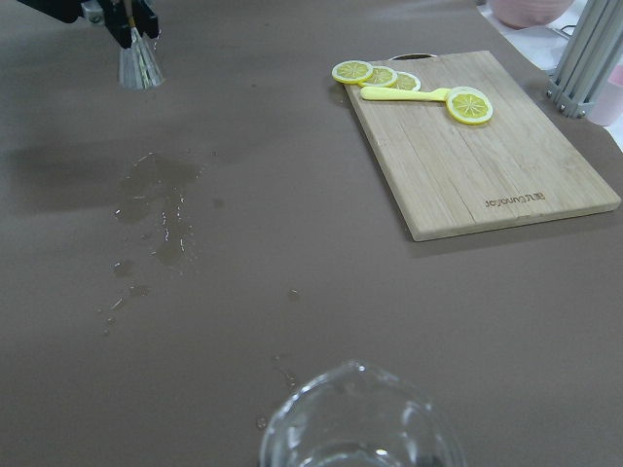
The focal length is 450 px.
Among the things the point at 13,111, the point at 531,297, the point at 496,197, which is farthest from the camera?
the point at 13,111

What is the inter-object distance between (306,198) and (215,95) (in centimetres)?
23.7

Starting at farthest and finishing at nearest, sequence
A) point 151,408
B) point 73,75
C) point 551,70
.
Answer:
point 551,70
point 73,75
point 151,408

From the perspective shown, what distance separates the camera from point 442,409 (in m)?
0.36

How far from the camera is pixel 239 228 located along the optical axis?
47.6cm

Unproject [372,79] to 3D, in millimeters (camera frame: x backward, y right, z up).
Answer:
(-621, 82, 211)

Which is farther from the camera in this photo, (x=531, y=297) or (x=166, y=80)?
(x=166, y=80)

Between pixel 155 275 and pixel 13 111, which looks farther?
pixel 13 111

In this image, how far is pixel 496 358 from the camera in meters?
0.39

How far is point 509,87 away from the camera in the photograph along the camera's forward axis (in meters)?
0.63

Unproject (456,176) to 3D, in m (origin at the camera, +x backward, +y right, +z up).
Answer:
(-0.509, 0.162, 0.063)

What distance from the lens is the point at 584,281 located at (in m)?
0.44

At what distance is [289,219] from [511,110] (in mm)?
339

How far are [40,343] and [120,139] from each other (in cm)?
27.8

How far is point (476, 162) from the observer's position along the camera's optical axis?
1.721ft

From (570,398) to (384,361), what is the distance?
15.3 centimetres

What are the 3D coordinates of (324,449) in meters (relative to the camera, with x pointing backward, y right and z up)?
(-0.304, 0.008, -0.148)

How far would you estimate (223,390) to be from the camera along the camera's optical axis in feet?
1.20

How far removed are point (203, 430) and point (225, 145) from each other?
341 mm

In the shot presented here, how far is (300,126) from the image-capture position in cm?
59.1

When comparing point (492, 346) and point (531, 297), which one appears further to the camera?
point (531, 297)

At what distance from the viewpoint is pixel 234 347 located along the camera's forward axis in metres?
0.39

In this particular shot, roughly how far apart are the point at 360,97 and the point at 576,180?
0.925 ft
